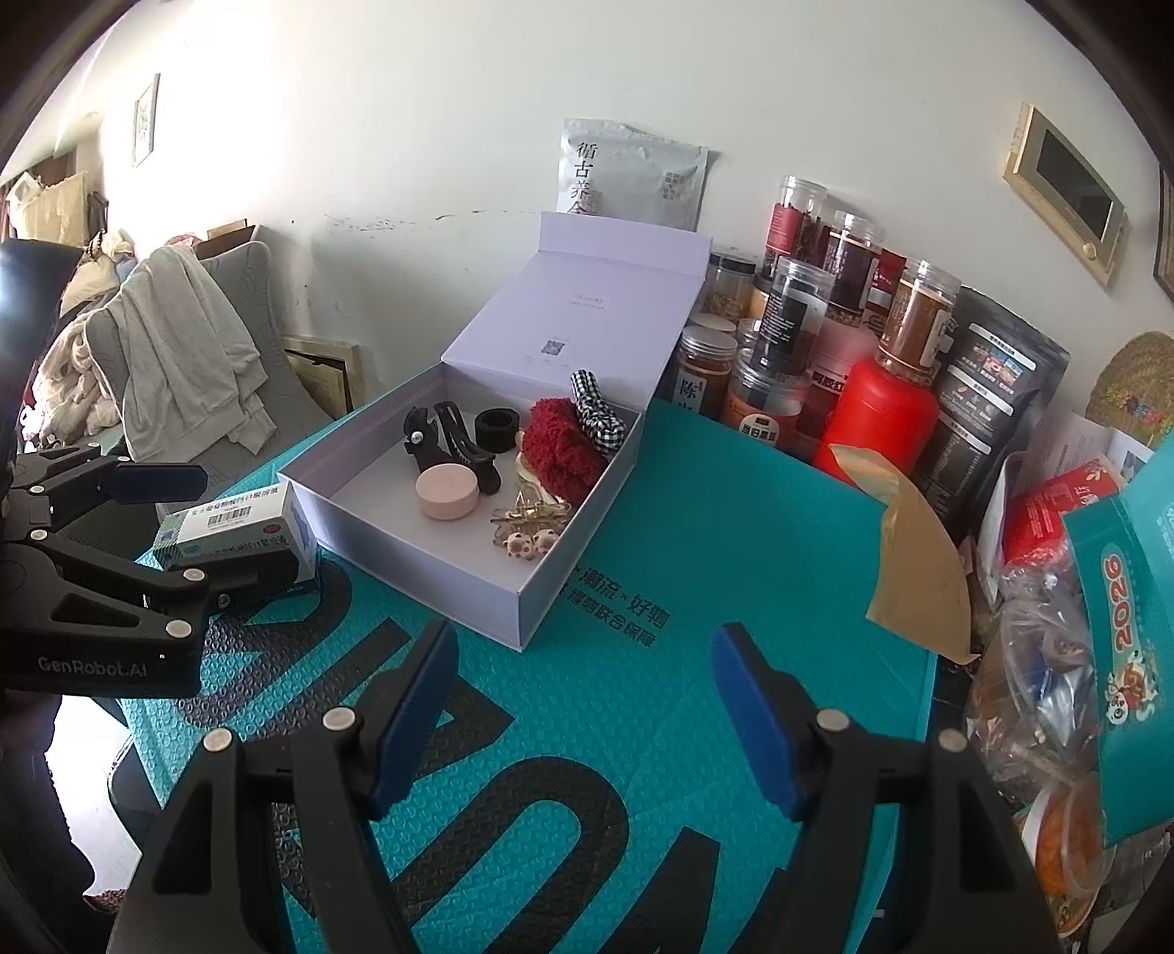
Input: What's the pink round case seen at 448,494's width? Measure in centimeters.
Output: approximately 4.8 cm
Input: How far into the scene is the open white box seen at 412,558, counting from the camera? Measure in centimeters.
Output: approximately 26.4 cm
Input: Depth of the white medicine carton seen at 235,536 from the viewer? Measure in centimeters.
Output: approximately 23.0 cm
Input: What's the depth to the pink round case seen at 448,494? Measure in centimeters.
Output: approximately 34.4 cm
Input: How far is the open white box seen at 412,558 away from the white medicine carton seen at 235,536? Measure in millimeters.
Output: approximately 126 mm
